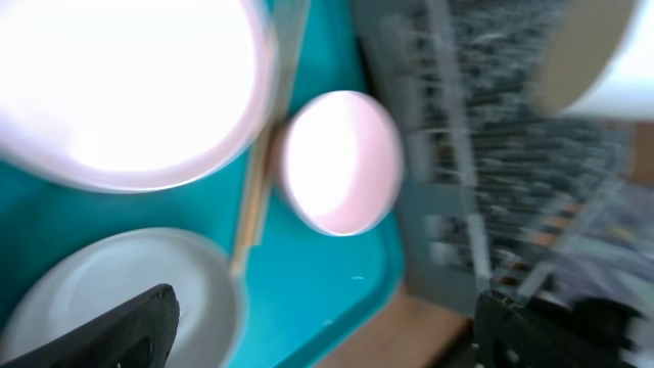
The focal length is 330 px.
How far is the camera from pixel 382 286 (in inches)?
14.56

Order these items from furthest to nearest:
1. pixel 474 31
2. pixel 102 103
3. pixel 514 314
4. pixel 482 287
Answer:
1. pixel 474 31
2. pixel 482 287
3. pixel 102 103
4. pixel 514 314

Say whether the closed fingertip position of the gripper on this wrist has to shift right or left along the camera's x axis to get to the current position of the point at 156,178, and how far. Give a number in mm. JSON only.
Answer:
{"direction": "left", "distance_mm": 115}

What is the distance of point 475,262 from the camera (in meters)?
0.32

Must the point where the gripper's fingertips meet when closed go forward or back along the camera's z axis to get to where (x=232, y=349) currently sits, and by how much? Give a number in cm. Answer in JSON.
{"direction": "forward", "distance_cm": 12.9}

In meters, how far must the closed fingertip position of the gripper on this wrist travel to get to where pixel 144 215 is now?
0.19

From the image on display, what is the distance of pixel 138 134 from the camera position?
0.730 feet

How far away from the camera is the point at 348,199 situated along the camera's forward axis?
0.32 m

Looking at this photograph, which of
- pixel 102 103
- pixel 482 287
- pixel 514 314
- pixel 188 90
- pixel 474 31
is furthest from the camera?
pixel 474 31

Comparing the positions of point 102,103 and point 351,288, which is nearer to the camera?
point 102,103

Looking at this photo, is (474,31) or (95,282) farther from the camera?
(474,31)

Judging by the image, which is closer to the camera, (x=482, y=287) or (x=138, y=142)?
(x=138, y=142)

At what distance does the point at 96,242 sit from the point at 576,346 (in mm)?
245

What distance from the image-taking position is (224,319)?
23.6 cm

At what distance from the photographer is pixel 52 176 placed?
0.654 feet

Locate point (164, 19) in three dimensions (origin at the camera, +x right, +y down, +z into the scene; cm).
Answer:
(-11.4, -11.4, 22.8)

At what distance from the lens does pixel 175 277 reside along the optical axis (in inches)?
9.56

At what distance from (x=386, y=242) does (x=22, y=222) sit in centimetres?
30.3

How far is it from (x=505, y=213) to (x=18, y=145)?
520 mm

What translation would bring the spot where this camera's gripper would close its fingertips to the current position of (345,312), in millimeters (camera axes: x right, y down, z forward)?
(19, 99, 250)

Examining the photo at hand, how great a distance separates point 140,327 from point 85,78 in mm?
195

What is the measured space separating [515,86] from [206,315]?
1.635 feet

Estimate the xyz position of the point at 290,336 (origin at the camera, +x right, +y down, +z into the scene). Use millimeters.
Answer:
(-36, 141, 308)

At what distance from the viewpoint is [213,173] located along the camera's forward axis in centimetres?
25.8

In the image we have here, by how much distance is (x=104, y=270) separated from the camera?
216mm

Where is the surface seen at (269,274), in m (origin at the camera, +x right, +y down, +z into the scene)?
(-0.052, 0.078, 0.291)

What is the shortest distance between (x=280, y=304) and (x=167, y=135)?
0.17 meters
